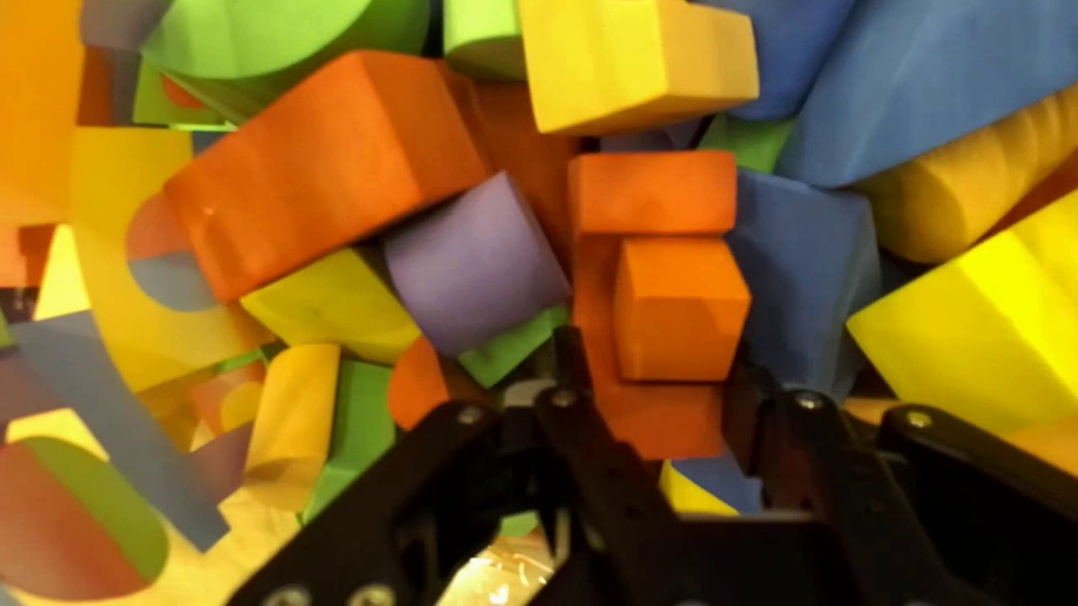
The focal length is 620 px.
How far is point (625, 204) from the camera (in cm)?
15.0
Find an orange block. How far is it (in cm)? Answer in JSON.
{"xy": [354, 152], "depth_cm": 14.2}
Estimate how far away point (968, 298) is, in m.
0.13
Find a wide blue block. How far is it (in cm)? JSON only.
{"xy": [795, 23], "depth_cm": 14.1}
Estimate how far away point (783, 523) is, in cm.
9.5
